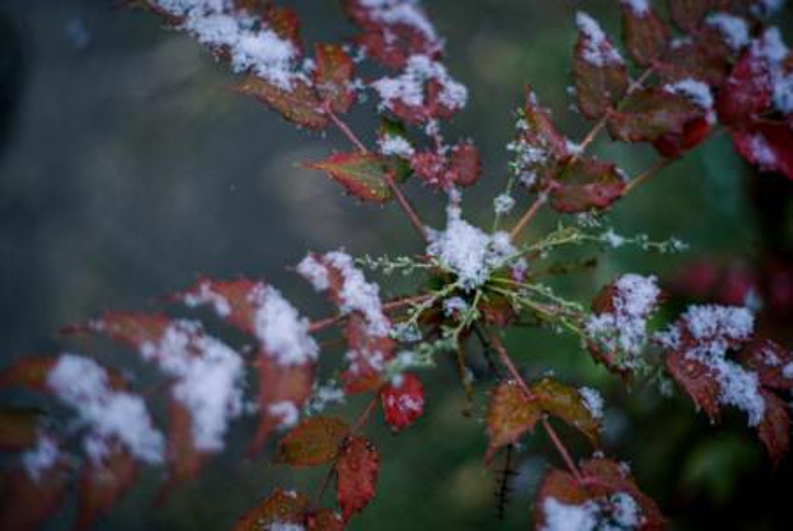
The width of the curled leaf at pixel (358, 175) is 0.021 m.
To grasp the green leaf at pixel (288, 101), the gripper must open about 0.019 m.
Measured along its longest side, the green leaf at pixel (288, 101) is about 0.046 m.
The distance between the lens and the curled leaf at pixel (358, 175) is 0.502 m.
